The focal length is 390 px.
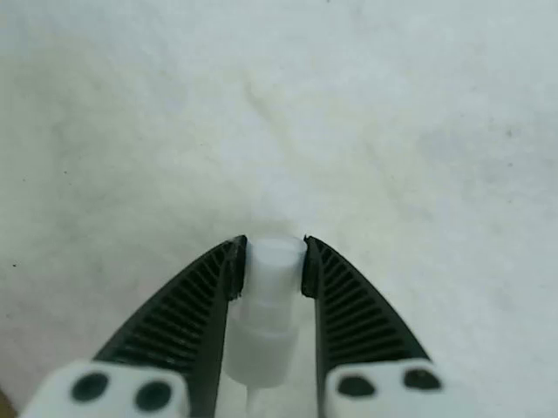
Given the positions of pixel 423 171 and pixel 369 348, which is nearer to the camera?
pixel 369 348

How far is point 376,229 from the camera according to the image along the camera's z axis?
0.154 m

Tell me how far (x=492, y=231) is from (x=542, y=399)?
7.5 centimetres

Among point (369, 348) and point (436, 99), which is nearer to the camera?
point (369, 348)

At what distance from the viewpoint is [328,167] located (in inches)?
6.07

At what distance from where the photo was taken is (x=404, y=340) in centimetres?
9.1

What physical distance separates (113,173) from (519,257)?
164 millimetres

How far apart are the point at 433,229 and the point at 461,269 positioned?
0.065 ft

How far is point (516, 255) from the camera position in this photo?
154 millimetres

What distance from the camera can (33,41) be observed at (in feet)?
0.501

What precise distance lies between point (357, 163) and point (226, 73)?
0.200ft

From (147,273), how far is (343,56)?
118 millimetres

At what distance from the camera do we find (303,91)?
150 mm

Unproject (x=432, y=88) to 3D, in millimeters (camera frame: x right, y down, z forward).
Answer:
(54, -45, 147)

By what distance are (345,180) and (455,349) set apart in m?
0.082

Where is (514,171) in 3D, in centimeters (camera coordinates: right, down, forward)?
(8.7, -1.4, 14.9)

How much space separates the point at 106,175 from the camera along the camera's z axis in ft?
0.528

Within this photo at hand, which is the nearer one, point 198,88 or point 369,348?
point 369,348

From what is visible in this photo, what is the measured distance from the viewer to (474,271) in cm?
15.6

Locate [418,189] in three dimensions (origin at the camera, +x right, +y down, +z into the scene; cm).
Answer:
(5.2, -0.8, 15.3)

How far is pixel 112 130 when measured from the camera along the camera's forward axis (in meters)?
0.157
